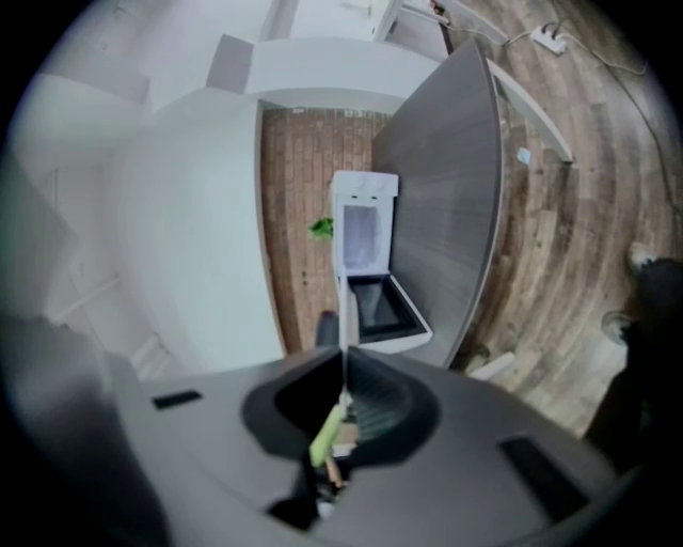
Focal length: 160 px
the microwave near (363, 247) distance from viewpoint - 36.1 inches
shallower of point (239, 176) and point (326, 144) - Point (239, 176)
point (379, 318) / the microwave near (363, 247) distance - 20.6 inches
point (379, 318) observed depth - 18.7 inches
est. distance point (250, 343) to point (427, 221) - 52.7 inches
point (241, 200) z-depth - 28.6 inches
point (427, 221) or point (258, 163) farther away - Point (258, 163)
